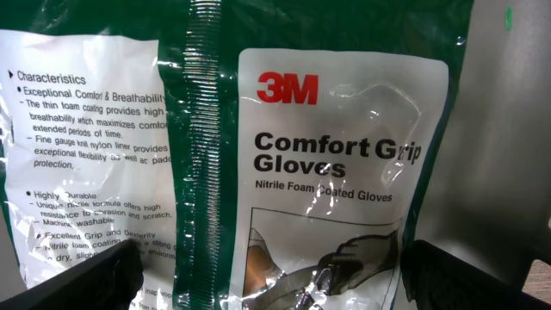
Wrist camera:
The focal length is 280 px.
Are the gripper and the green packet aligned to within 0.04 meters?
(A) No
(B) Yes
(A) No
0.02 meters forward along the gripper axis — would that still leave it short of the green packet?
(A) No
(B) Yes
(A) No
